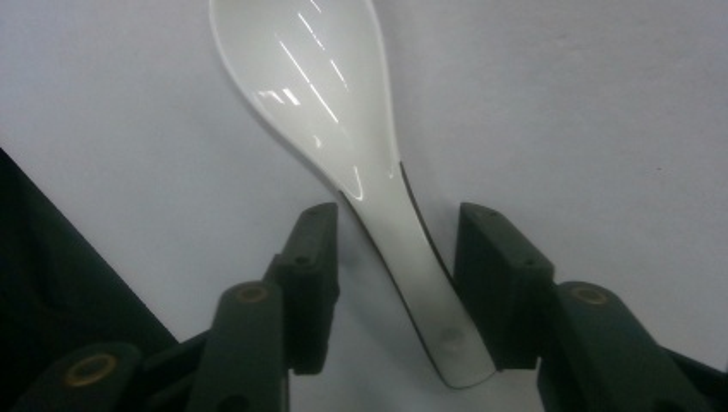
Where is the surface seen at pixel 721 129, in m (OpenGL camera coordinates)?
(0.101, 0.022, -0.104)

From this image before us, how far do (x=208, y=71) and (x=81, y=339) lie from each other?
10.0 centimetres

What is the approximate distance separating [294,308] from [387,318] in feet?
0.168

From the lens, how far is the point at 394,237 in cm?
11.1

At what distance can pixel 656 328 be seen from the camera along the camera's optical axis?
108 millimetres

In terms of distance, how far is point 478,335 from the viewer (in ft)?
0.315

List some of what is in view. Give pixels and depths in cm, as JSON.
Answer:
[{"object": "white spoon", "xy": [344, 136], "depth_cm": 11.1}]

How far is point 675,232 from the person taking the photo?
0.349ft

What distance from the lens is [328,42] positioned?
0.361ft

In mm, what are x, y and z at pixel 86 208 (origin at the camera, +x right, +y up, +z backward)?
(-91, 0, -122)

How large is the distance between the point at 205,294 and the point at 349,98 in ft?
0.254

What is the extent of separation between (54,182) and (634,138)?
0.181m

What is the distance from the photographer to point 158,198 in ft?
0.393

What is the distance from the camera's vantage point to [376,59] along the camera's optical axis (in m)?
0.109

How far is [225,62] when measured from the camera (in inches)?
4.48
